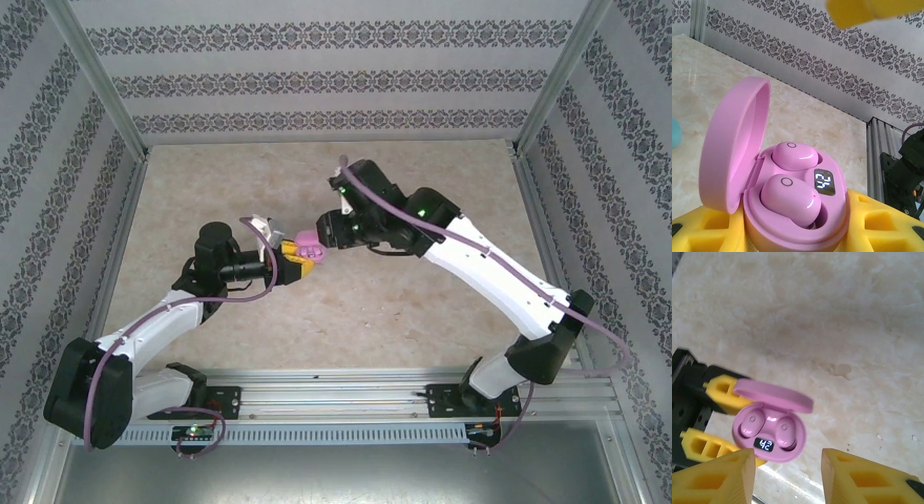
### How far past the fingertips, in the pointing direction, is the open case at (768, 433), in centimeters?
6

### Does the open case at (768, 433) appear on the left or right relative to the tool tip?
left

